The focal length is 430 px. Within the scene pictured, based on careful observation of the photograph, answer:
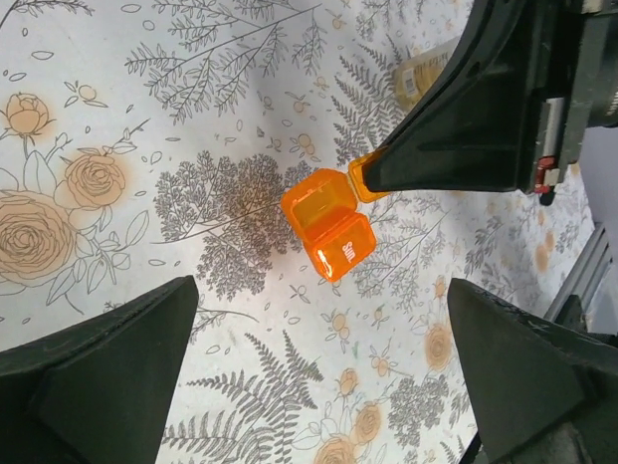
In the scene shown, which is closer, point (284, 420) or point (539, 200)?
point (284, 420)

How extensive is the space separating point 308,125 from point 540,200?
405 millimetres

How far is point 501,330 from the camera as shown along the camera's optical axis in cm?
10.3

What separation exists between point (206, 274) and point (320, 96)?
160 millimetres

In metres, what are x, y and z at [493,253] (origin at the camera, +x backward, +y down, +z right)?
(-0.468, 0.024, 0.206)

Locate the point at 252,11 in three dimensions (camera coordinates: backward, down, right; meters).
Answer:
(-0.287, -0.147, -0.038)

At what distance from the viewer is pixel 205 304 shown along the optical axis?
246mm

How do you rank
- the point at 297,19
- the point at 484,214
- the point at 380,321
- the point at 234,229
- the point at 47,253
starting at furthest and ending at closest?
the point at 484,214 > the point at 380,321 > the point at 297,19 > the point at 234,229 > the point at 47,253

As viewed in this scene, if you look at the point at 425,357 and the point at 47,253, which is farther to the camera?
the point at 425,357

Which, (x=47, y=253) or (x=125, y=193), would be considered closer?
(x=47, y=253)

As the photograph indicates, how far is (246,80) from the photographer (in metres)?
0.279

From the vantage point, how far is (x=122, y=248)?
22.1cm

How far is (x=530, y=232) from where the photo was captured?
21.17 inches

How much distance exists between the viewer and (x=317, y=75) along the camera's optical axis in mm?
320

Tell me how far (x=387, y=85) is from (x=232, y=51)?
0.155m

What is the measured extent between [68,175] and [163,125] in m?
0.057

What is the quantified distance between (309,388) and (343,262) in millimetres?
102

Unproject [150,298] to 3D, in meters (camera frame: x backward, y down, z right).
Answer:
(-0.120, 0.018, -0.044)

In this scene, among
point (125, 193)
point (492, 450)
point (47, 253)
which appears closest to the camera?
point (492, 450)

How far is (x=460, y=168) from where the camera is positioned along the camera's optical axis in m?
0.229

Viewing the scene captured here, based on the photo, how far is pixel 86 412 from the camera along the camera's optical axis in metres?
0.083

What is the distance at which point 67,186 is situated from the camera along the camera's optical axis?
0.207 meters

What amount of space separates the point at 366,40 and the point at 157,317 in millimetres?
320
